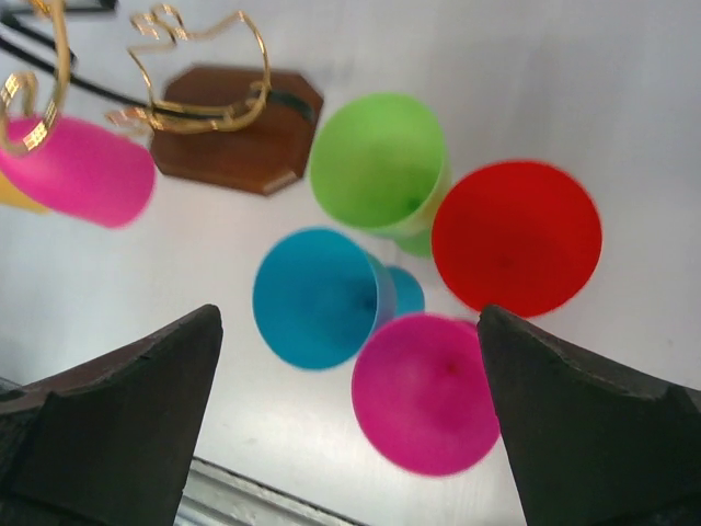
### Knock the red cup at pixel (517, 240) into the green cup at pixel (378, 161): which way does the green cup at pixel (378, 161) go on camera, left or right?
left

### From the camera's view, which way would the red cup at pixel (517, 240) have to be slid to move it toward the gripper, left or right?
left

